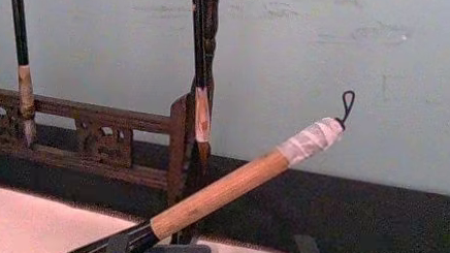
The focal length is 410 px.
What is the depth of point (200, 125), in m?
0.273
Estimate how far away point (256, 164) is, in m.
0.217
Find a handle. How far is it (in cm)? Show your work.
Location: (313, 139)
Opposite edges: (152, 230), (341, 124)
Size in the image = √((341 - 152)² + (230 - 124)²) = 217 px
Actual size ≈ 11.8 cm
Depth = focal length × actual size / size in the image = 410 × 11.8 / 217 = 22.3 cm
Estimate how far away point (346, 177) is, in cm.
44.5
